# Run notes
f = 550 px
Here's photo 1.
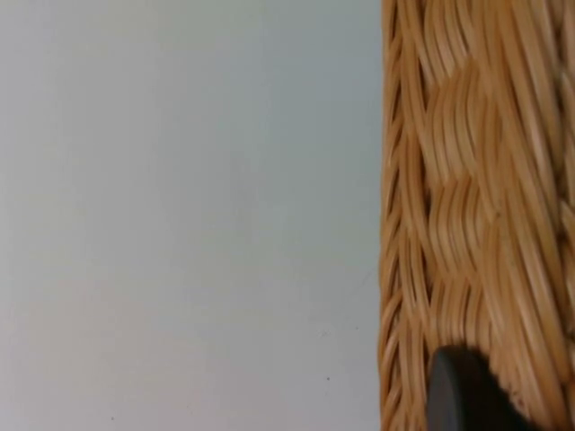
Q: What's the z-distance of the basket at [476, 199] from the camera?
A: 10.9 centimeters
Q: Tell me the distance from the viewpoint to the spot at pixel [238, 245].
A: 30.1 centimeters
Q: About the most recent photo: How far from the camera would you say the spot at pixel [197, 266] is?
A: 29.2 centimeters
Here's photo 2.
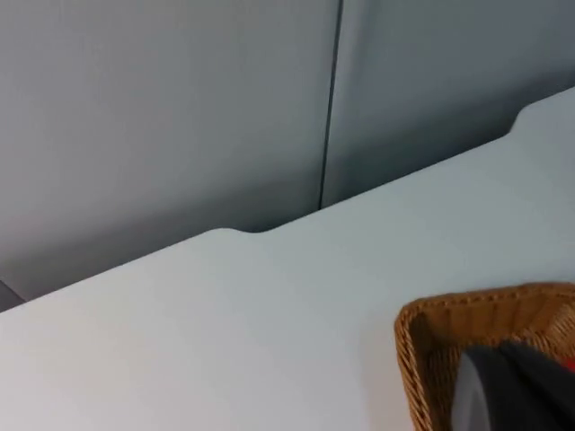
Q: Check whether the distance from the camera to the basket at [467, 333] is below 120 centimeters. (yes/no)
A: yes
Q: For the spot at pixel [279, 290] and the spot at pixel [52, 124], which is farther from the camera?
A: the spot at pixel [279, 290]
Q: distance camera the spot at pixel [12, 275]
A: 62.7 centimeters
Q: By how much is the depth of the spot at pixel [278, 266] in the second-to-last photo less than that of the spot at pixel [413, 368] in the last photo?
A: 17.7 centimeters
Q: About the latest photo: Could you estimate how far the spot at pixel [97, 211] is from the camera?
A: 59.6 centimeters
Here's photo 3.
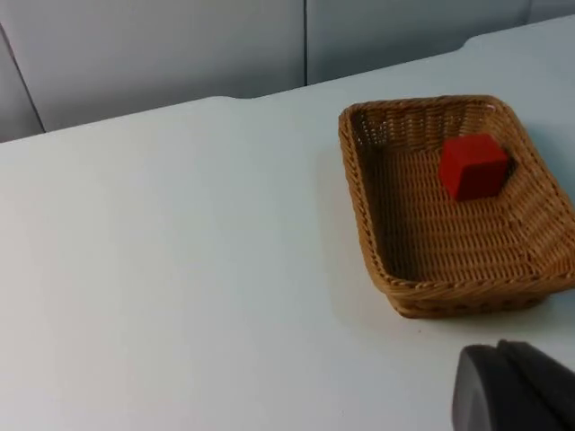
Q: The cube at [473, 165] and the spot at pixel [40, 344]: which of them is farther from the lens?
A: the cube at [473, 165]
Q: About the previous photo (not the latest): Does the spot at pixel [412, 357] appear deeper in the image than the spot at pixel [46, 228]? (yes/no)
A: no
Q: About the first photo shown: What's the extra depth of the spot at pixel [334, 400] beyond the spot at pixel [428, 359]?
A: 17.5 centimeters
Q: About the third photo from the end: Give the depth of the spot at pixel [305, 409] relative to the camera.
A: 29.6 centimeters
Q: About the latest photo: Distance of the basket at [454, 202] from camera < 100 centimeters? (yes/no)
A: yes
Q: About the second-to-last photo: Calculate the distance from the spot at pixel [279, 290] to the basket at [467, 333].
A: 19.9 centimeters
